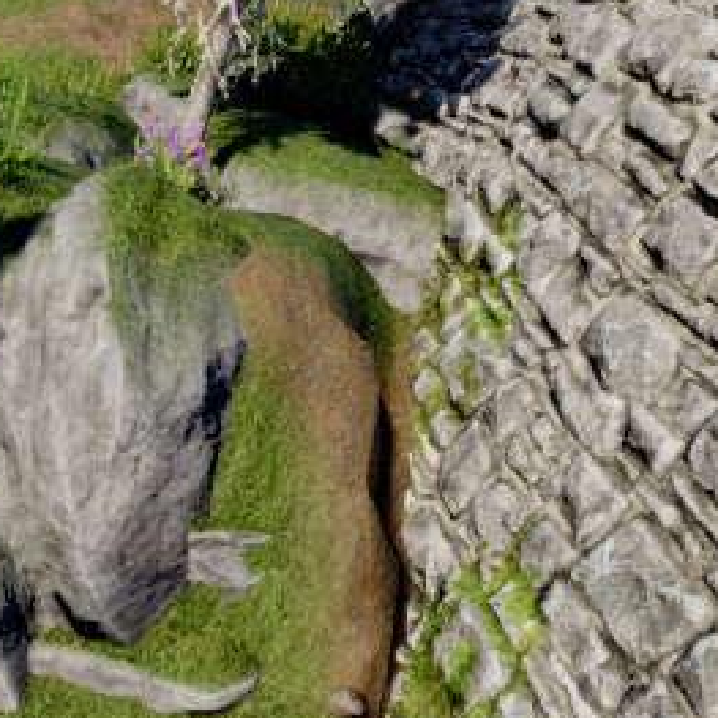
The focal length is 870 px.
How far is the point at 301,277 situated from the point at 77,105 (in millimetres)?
5265

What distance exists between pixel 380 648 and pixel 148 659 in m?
1.67

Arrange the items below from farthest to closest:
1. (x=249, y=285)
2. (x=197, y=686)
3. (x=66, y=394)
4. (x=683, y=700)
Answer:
1. (x=249, y=285)
2. (x=197, y=686)
3. (x=66, y=394)
4. (x=683, y=700)

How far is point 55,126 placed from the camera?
32.6 ft

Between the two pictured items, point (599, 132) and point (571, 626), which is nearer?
point (571, 626)

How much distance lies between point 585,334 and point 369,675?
114 inches

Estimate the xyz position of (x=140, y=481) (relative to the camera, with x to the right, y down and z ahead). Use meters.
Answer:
(-1.40, 0.79, 5.43)

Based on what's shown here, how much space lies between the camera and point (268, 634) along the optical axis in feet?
20.2

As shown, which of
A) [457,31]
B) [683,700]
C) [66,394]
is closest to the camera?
[683,700]

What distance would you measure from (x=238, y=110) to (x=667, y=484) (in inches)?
312

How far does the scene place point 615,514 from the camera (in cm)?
546

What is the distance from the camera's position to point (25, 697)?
18.5 ft

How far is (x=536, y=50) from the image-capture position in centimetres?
923

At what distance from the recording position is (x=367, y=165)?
9.88 meters

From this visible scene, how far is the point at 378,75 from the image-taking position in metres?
14.3

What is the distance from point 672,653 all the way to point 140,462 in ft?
10.7

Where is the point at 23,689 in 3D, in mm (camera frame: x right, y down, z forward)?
(-2288, 2252, 5671)

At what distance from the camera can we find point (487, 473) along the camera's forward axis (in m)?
6.70

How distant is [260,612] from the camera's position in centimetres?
616

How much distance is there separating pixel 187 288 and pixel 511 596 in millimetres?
3045

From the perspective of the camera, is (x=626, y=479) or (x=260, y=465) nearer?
(x=626, y=479)

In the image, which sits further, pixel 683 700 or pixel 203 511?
pixel 203 511

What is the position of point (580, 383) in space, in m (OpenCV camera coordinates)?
(1.54, 0.20, 6.26)
